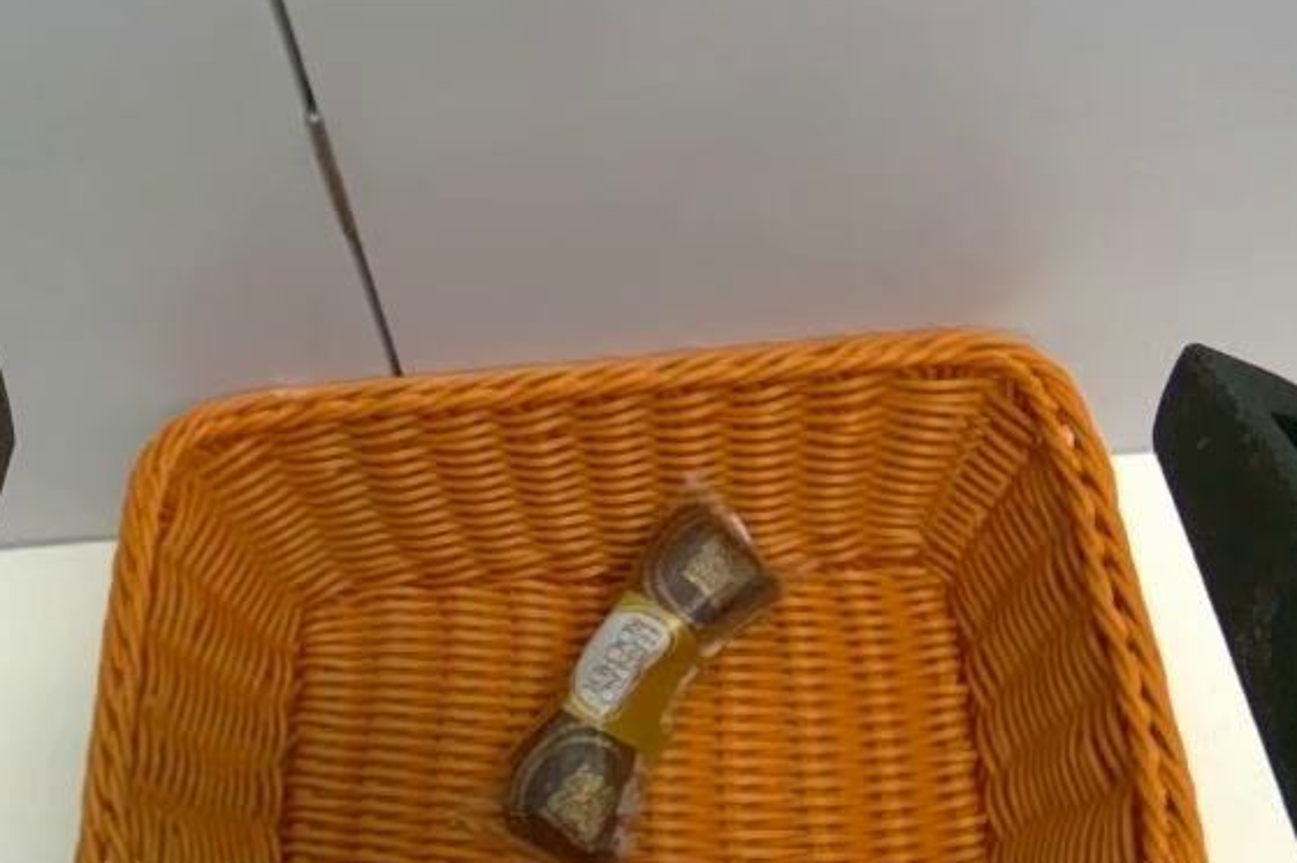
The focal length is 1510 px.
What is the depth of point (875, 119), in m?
0.40
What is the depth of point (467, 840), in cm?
48.2
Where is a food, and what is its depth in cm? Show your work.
Position in the image: (634, 687)
Opposite edges: (544, 853), (736, 520)
Size in the image = sqrt((736 - 544)^2 + (853 - 520)^2) = 384 px
True size: about 12.0 cm
Depth = focal length * true size / size in the image = 1510 * 12.0 / 384 = 47.2 cm
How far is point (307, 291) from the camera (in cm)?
45.6
